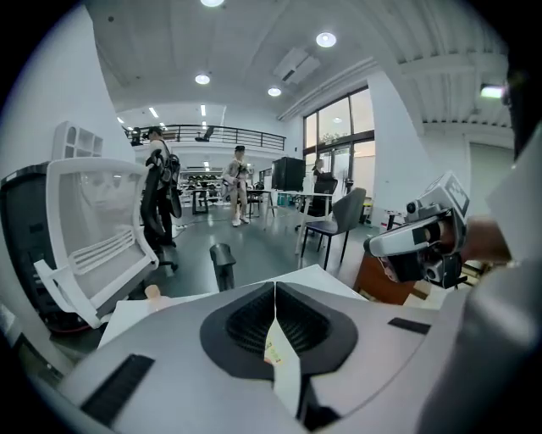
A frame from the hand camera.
[request] In this picture, how far from the camera is the spot at (229, 147) (meters)? Roughly is fine. Use a full sentence.
[reply] The spot at (229, 147) lies at roughly 4.9 m from the camera.
[request] What is the distance between the spot at (221, 143) and the spot at (203, 291), measured point to point (meters)? Roughly is fine. Use a full sentence.
[reply] The spot at (203, 291) lies at a distance from the spot at (221, 143) of about 5.6 m.
[request] the depth at the spot at (245, 167) (meters)? Roughly is fine. Use a full sentence.
[reply] The spot at (245, 167) lies at roughly 2.2 m from the camera.
